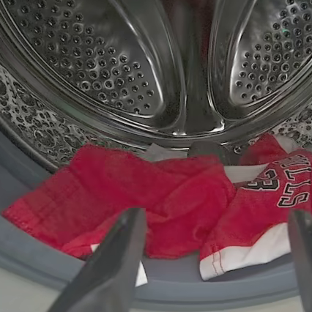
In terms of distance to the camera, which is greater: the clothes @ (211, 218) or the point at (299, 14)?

point at (299, 14)

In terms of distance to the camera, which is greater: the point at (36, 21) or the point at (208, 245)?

point at (36, 21)

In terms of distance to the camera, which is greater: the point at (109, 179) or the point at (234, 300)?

point at (109, 179)

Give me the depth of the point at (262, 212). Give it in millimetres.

232

